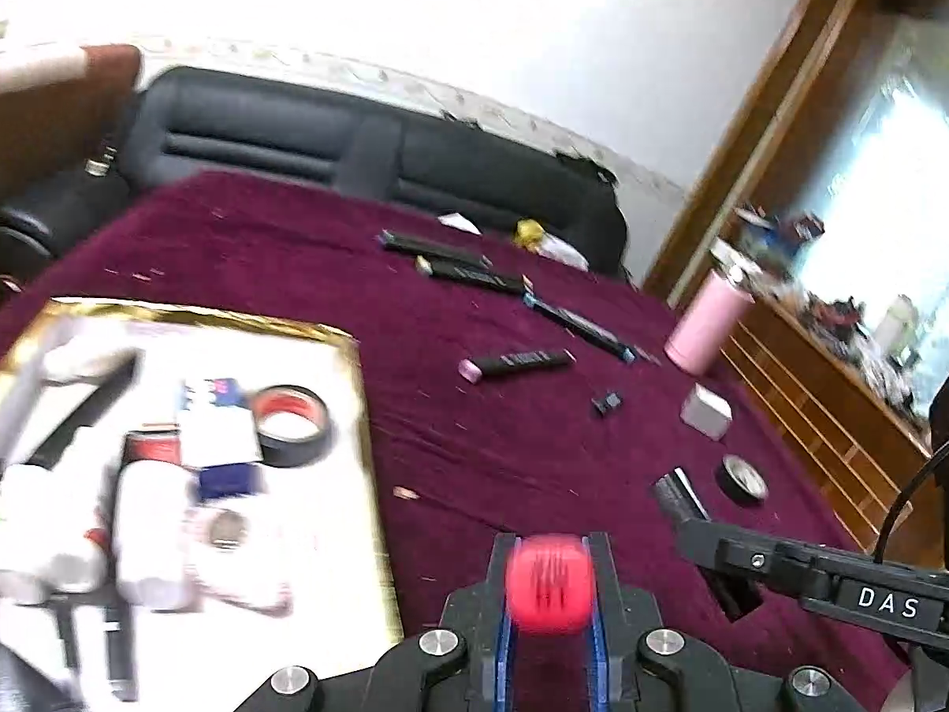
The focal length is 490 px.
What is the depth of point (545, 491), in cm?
33.5
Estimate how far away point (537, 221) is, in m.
1.53
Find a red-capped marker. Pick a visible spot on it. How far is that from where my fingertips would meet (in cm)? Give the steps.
Where the fingertips would meet: pixel (542, 554), depth ≈ 13.1 cm
Red-capped marker: pixel (548, 578), depth ≈ 9.3 cm
Ahead = object depth - fingertip depth = 9.3 - 13.1 = -3.8 cm
Right of the fingertips ≈ 0.1 cm
Down from the fingertips ≈ -0.5 cm
Straight-line distance = √(ahead² + right² + down²) = √((-3.8)² + 0.1² + (-0.5)²) = 3.8 cm
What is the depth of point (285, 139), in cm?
109.2
